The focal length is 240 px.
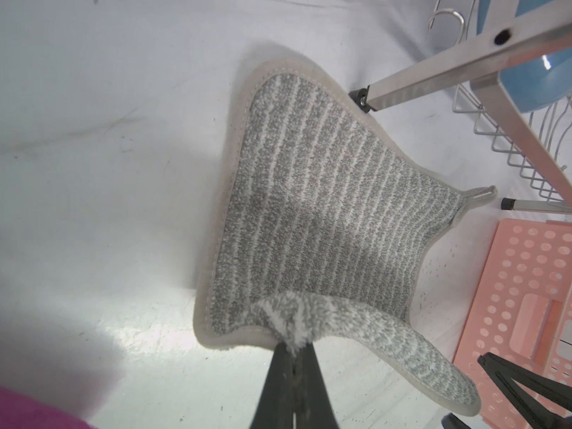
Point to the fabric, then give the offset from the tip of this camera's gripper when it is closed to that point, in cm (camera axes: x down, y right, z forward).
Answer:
(320, 208), offset (-5.4, 2.5, 6.0)

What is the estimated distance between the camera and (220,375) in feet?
0.496

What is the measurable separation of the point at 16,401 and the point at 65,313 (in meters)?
0.033

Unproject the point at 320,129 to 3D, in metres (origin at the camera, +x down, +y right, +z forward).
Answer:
(-0.048, 0.021, 0.145)

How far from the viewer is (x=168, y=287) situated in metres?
0.124

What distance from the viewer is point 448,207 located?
0.235 metres

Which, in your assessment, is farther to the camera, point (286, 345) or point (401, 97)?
point (401, 97)

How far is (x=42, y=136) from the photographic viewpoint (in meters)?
0.089

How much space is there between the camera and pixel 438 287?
11.42 inches

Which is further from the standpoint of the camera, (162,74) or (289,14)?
(289,14)

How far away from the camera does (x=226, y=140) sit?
0.412 feet

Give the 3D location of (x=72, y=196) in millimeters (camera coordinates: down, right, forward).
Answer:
(-7, -89, 97)

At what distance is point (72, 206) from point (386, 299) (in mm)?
225

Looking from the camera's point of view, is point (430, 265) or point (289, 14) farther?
point (430, 265)

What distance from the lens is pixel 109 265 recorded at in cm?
10.8

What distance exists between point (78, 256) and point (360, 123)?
168 mm

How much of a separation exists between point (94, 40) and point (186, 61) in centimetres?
3.4

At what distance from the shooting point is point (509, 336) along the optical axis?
0.949 ft
